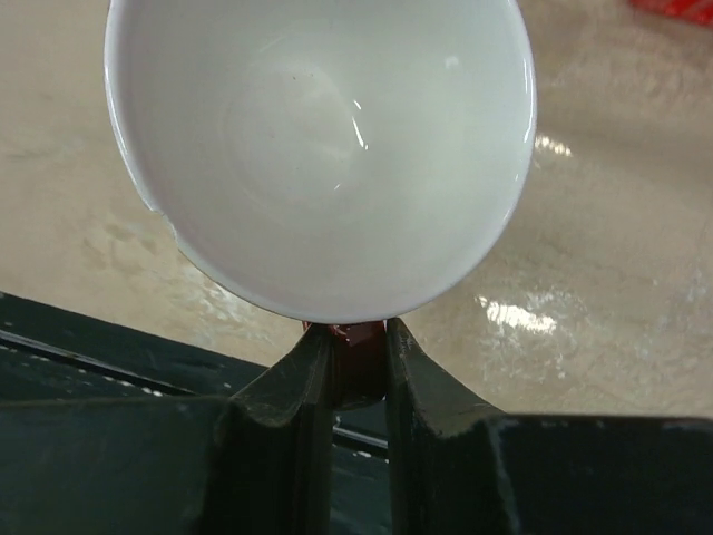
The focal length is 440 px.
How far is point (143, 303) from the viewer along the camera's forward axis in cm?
30.6

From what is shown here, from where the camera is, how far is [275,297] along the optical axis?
129 mm

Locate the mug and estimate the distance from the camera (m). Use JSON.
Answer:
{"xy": [323, 145], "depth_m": 0.153}

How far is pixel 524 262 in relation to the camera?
0.867 ft

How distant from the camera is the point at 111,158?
28.8cm

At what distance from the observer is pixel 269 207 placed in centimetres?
14.4

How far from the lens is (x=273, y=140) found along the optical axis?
14.7 centimetres

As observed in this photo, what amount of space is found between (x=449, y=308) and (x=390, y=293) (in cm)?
15.0

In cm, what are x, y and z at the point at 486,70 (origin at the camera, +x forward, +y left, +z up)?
(13.6, -3.8, 6.3)

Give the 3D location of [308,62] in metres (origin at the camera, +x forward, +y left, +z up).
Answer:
(0.148, 0.019, 0.072)

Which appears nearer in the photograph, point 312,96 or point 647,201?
point 312,96

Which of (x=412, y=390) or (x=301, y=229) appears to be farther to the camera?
(x=301, y=229)

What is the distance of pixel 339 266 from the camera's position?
5.55 inches

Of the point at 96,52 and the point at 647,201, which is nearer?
the point at 647,201

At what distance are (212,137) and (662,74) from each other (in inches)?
9.41

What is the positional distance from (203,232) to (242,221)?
0.015 meters

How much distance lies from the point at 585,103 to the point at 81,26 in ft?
1.014

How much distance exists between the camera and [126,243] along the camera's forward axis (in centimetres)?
29.9
